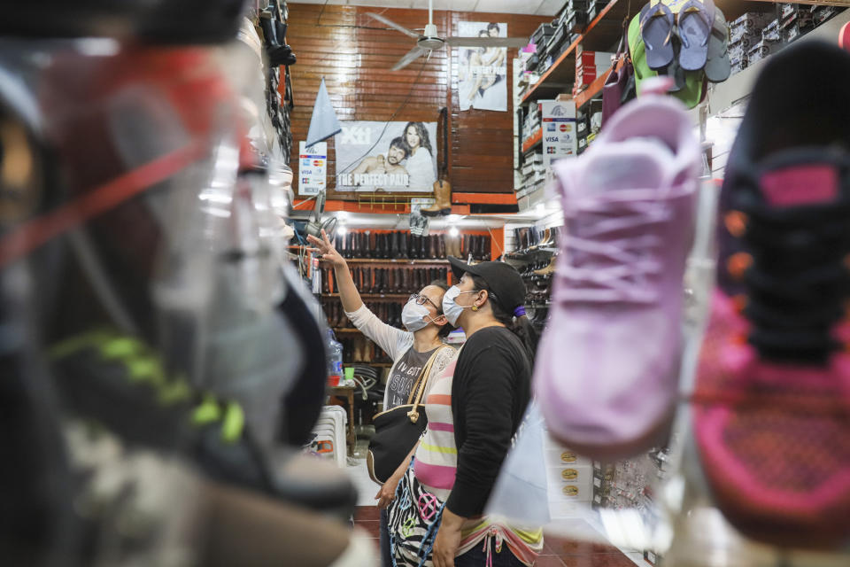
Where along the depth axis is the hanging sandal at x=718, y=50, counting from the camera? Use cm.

249.6 centimetres

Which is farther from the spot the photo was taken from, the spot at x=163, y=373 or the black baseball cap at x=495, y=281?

the black baseball cap at x=495, y=281

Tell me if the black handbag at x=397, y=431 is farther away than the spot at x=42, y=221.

yes

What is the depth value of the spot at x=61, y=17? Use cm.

91.8 centimetres

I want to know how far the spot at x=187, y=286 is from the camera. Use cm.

95.7 centimetres

